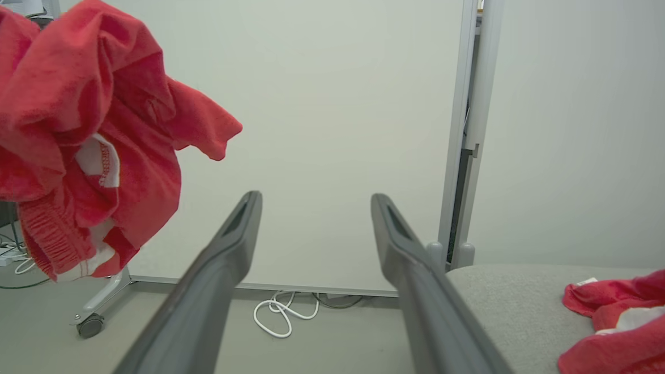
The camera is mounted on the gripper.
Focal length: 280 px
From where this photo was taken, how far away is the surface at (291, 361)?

678mm

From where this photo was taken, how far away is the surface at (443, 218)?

730mm

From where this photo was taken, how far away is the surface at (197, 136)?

184mm

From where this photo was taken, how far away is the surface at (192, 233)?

800mm

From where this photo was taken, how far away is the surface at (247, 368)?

654mm

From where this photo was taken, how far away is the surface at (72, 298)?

860mm

